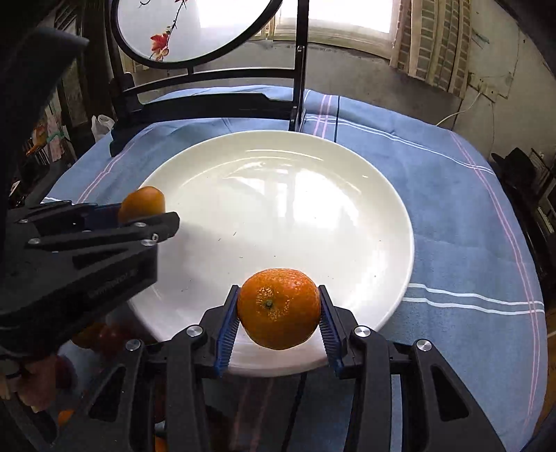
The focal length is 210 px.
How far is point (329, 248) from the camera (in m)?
0.177
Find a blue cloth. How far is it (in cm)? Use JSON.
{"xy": [427, 168], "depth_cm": 27.3}
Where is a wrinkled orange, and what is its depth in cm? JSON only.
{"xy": [278, 301], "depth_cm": 9.3}
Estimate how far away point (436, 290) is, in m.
0.152
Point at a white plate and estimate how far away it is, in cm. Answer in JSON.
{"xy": [257, 201], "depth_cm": 20.8}
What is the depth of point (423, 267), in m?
0.168
